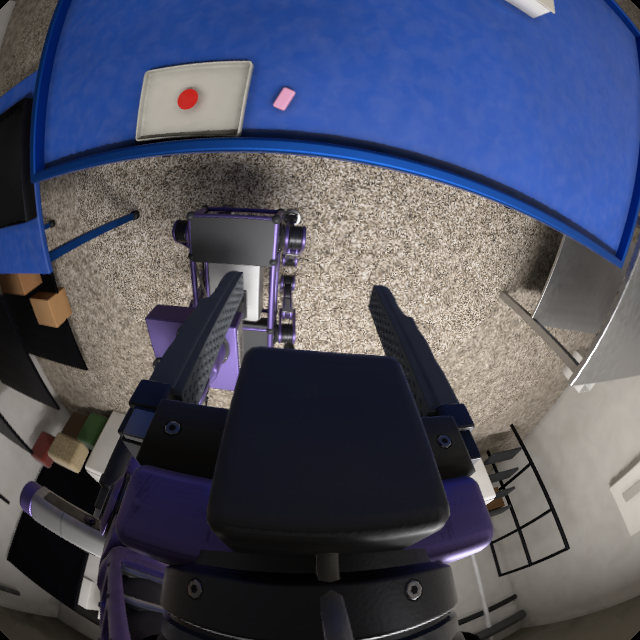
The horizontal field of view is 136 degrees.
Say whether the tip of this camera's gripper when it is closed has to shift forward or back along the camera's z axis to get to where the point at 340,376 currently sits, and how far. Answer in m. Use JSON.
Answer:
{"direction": "back", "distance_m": 0.122}

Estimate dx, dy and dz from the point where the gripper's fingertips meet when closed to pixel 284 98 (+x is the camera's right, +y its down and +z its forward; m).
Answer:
(-0.063, -0.425, 0.240)

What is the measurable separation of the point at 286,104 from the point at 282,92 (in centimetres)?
2.9

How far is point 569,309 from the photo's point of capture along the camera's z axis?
1264mm

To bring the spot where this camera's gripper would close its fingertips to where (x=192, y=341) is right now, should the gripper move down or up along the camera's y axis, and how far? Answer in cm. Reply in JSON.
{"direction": "down", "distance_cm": 2.8}

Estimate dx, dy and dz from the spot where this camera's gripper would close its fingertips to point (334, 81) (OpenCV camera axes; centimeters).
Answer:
(3.8, -47.4, 23.4)

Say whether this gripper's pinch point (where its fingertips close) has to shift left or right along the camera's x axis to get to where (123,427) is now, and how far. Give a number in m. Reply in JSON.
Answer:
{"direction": "left", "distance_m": 0.047}

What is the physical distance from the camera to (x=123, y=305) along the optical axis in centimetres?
156.5

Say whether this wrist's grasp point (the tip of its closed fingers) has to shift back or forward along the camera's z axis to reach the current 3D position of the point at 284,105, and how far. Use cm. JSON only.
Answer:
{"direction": "forward", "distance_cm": 24.9}

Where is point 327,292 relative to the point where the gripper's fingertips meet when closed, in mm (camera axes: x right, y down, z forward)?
(52, -143, 1415)

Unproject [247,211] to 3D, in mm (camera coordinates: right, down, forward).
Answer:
(-273, -408, 932)

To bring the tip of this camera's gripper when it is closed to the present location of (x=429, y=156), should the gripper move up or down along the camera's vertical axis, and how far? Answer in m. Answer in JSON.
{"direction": "up", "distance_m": 0.347}

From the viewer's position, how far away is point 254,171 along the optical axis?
1194mm

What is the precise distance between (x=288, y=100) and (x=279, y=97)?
0.02 m

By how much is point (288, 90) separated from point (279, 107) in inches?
1.67

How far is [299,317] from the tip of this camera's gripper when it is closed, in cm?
150.6

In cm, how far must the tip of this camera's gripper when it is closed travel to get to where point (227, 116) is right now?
52.0

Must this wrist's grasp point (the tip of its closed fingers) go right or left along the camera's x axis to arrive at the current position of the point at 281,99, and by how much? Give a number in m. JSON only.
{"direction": "left", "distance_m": 0.069}

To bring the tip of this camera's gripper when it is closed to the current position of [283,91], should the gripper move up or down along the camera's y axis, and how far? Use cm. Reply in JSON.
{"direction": "up", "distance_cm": 43.9}

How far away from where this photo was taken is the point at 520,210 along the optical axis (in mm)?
506
